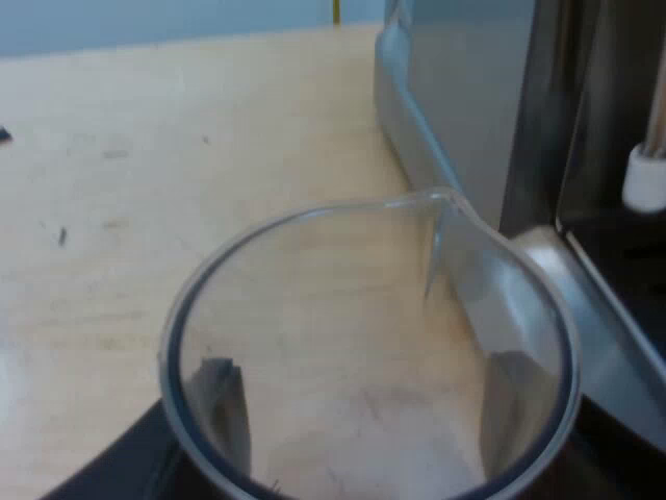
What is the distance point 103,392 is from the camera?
236 millimetres

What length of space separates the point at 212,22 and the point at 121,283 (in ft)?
2.267

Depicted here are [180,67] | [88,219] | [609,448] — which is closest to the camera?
[609,448]

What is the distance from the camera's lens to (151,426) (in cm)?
9.1

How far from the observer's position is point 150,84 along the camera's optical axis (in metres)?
0.411

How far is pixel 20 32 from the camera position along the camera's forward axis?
84.1cm

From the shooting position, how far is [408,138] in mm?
291

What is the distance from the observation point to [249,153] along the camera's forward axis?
0.350 m

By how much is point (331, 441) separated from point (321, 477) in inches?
0.52

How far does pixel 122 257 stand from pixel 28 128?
143 mm

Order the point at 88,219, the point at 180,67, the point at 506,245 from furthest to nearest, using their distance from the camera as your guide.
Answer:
the point at 180,67 → the point at 88,219 → the point at 506,245

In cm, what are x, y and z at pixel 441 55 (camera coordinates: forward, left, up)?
(24.1, -3.8, 8.0)

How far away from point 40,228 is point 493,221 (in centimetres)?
21.8

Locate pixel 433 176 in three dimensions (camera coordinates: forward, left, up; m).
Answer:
(0.261, -0.038, 0.037)

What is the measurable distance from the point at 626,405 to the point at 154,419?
4.80 inches

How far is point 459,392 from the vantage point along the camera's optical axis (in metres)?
0.220

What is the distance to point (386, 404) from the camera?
0.219 metres

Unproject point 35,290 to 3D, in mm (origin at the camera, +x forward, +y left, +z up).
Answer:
(276, 132, -11)

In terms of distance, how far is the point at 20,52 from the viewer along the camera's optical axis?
0.856 meters

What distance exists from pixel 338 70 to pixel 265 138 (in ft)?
0.298

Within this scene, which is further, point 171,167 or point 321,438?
point 171,167

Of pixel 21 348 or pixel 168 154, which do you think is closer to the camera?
pixel 21 348
